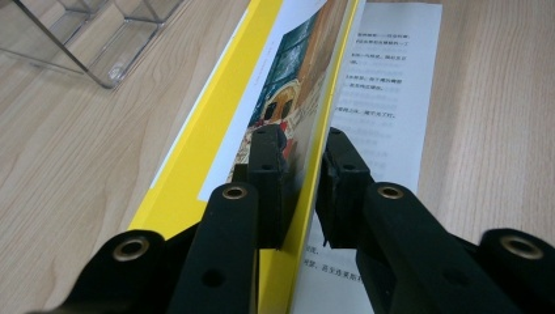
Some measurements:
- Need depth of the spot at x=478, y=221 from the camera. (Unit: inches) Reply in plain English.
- The spot at x=478, y=221 lies at roughly 5.5 inches from the camera.
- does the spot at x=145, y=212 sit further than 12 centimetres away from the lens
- yep
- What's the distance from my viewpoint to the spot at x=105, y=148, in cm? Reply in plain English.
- Relative to the camera, the spot at x=105, y=148 sits at a depth of 21.1 centimetres.
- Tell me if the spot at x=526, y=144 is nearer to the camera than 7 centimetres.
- nope
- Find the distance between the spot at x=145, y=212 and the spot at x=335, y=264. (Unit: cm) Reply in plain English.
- As the crow flies, the spot at x=145, y=212 to the spot at x=335, y=264 is 11.7 centimetres.
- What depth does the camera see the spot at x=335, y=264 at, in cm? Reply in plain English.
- Relative to the camera, the spot at x=335, y=264 sits at a depth of 13.9 centimetres.
